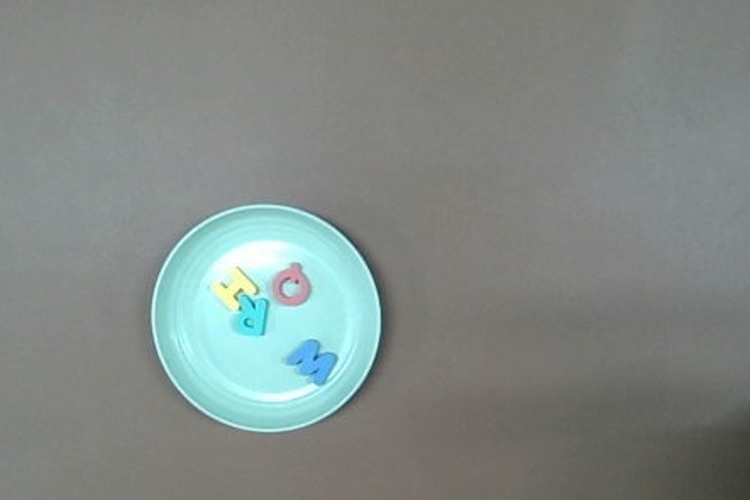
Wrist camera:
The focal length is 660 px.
Prompt: From this photo, how wide is the mint green plate? Measure in millimetres.
Response: 200

Prompt: Depth of the mint green plate from the viewer? Measure in millimetres.
Response: 598

